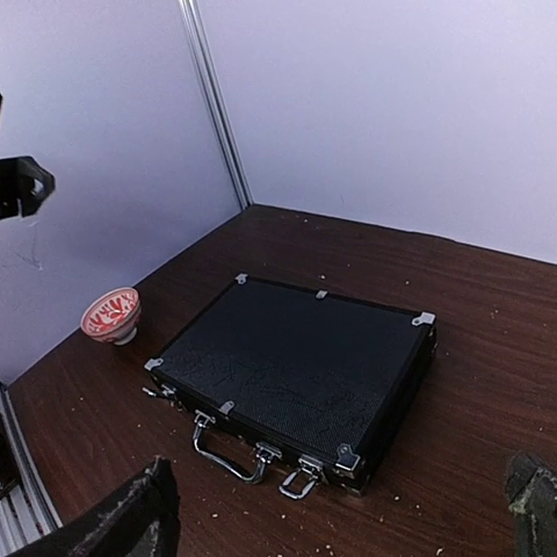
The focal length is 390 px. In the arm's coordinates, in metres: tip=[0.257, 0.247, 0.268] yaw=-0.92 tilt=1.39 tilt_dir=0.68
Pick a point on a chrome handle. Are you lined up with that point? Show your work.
Chrome handle: pixel (266, 453)
Where the gripper would land if lowered straight down: below the image
Gap right in the image ≈ -0.121 m
Gap up in the image ≈ 0.155 m
Image right, in the arm's axes = (cos(yaw), sin(yaw)) = (cos(-0.92), sin(-0.92)) = (0.606, -0.796)
Image up, in the arm's axes = (-sin(yaw), cos(yaw)) = (0.796, 0.606)
Move = gap right × image right + gap up × image up = -0.121 × (0.606, -0.796) + 0.155 × (0.796, 0.606) = (0.050, 0.190) m
New position = tip + move = (0.257, 0.247) + (0.050, 0.190) = (0.307, 0.437) m
Distance to move = √(0.050² + 0.190²) = 0.196 m
Lined up (within 0.02 m)? 0.196 ≥ 0.02, so no
